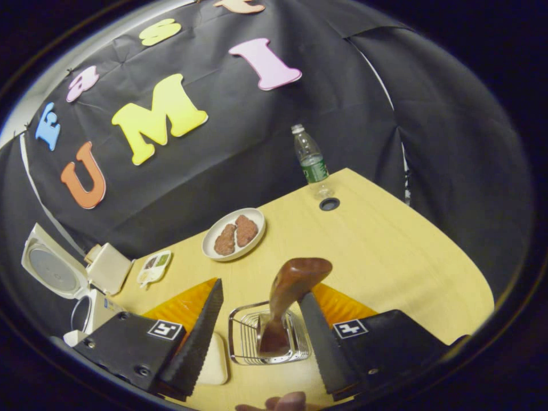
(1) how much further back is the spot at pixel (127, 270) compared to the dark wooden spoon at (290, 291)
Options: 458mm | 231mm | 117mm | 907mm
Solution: 458mm
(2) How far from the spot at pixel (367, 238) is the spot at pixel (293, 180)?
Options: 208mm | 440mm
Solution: 440mm
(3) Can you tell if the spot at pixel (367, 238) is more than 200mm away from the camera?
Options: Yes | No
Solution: Yes
